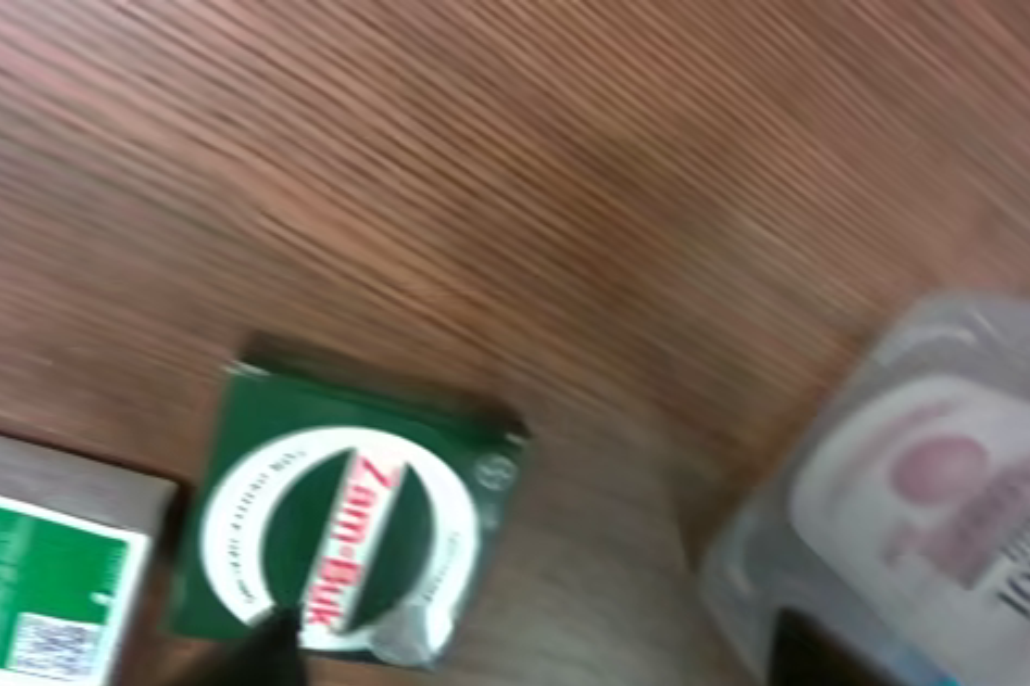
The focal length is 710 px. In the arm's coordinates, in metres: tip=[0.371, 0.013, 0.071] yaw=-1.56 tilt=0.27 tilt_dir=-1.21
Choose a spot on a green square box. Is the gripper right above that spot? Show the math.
Green square box: at (361, 469)
Where the gripper would land: (465, 456)
Offset right in the image ≈ -0.021 m
Offset up in the image ≈ -0.001 m
Image right, in the arm's axes = (cos(yaw), sin(yaw)) = (cos(-1.56), sin(-1.56)) = (0.011, -1.000)
Image up, in the arm's axes = (-sin(yaw), cos(yaw)) = (1.000, 0.011)
Move = offset right × image right + offset up × image up = -0.021 × (0.011, -1.000) + (-0.001) × (1.000, 0.011) = (-0.001, 0.021) m
New position = tip + move = (0.371, 0.013) + (-0.001, 0.021) = (0.370, 0.034) m
Length of the move = √((-0.001)² + 0.021²) = 0.021 m
Lined up (within 0.02 m)? 0.021 ≥ 0.02, so no
